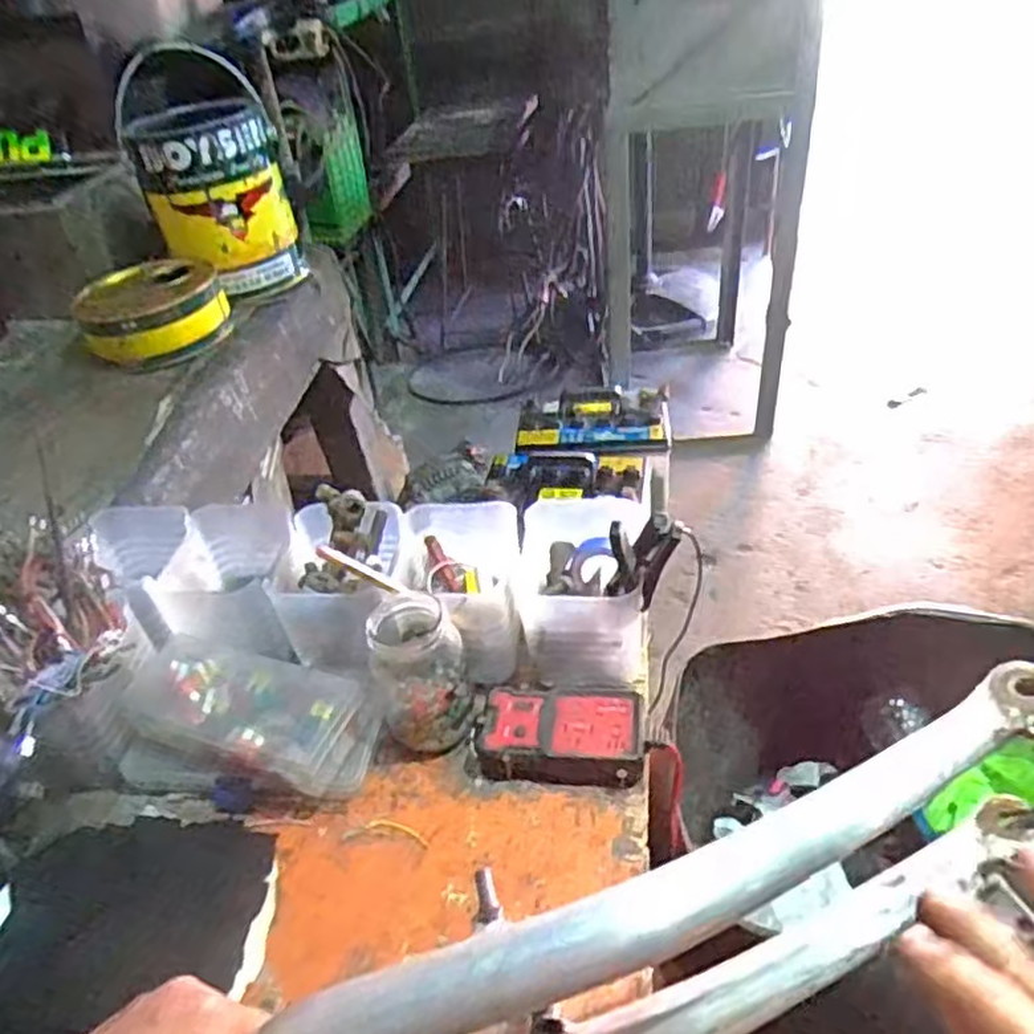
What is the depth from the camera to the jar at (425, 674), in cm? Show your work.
Edges: (402, 593), (437, 754)
Actual size parallel to the image plane ~ 11.2 cm
Size in pixels = sqrt((437 - 402)**2 + (754 - 593)**2) = 165 px
Focal length ~ 800 px
Depth = focal length * actual size / size in pixels = 800 * 11.2 / 165 = 54.3 cm
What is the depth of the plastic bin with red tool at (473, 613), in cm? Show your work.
Edges: (482, 502), (482, 686)
Actual size parallel to the image plane ~ 13.9 cm
Size in pixels = 686 - 502 = 184 px
Depth = focal length * actual size / size in pixels = 800 * 13.9 / 184 = 60.4 cm
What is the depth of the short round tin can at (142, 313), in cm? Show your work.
Edges: (72, 313), (231, 313)
Actual size parallel to the image plane ~ 18.6 cm
Size in pixels = 231 - 72 = 159 px
Depth = focal length * actual size / size in pixels = 800 * 18.6 / 159 = 93.6 cm
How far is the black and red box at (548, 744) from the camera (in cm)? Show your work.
Edges: (473, 735), (643, 741)
Actual size parallel to the image plane ~ 11.3 cm
Size in pixels = sqrt((643 - 473)**2 + (741 - 735)**2) = 170 px
Depth = focal length * actual size / size in pixels = 800 * 11.3 / 170 = 53.2 cm
